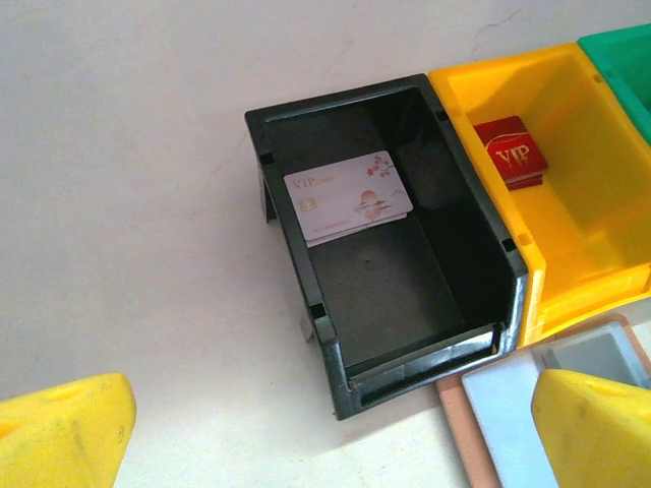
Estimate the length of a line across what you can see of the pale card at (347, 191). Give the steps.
Physical span: about 5.5 cm
Endpoints: (338, 162), (360, 229)
Span in the image = sqrt((360 - 338)^2 + (229 - 162)^2) = 71 px
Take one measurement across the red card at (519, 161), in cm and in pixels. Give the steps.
Physical span: about 6.1 cm
Endpoints: (496, 120), (532, 185)
Span in the image = sqrt((532 - 496)^2 + (185 - 120)^2) = 74 px
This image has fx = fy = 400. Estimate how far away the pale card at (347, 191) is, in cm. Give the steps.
Distance from the camera = focal length * physical span / span in the image = 400 * 5.5 / 71 = 31.0 cm
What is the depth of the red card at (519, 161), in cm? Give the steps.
Distance from the camera = focal length * physical span / span in the image = 400 * 6.1 / 74 = 33.0 cm
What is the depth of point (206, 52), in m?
0.34
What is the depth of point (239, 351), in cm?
26.1
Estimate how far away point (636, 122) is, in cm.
25.9
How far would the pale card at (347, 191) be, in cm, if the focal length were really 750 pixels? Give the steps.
Distance from the camera = focal length * physical span / span in the image = 750 * 5.5 / 71 = 58.1 cm
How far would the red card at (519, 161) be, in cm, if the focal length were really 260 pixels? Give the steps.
Distance from the camera = focal length * physical span / span in the image = 260 * 6.1 / 74 = 21.4 cm
